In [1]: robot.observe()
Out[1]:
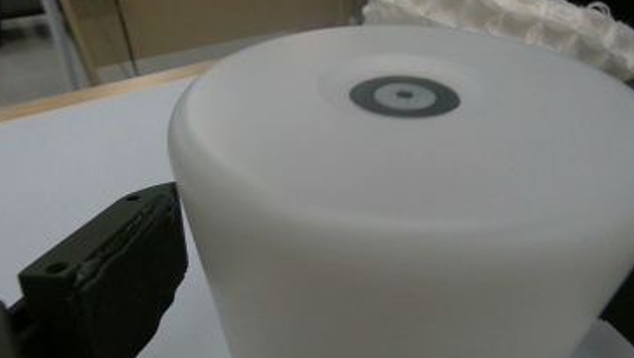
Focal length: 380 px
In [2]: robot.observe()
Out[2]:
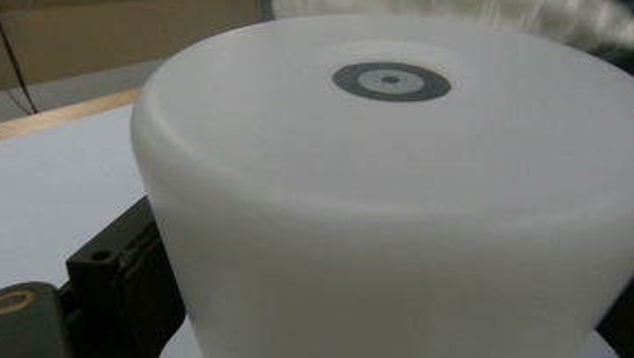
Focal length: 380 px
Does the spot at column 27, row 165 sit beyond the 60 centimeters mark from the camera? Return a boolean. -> False
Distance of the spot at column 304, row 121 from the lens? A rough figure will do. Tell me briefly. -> Maybe 6 centimeters.
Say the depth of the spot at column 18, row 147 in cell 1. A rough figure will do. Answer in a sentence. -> The spot at column 18, row 147 in cell 1 sits about 29 centimeters away.
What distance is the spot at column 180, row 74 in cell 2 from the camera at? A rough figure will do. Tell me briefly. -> Around 7 centimeters.
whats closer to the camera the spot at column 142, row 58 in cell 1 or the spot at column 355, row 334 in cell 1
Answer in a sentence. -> The nearer one is the spot at column 355, row 334 in cell 1.
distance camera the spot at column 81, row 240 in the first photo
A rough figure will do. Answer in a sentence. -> It's 7 centimeters away.
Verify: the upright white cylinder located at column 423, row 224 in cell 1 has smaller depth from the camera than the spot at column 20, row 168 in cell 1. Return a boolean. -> True
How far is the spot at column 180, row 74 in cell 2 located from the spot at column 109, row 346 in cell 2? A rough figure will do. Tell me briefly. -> Straight line: 5 centimeters.
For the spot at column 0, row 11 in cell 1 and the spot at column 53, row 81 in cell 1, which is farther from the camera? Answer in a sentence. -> The farther one is the spot at column 0, row 11 in cell 1.
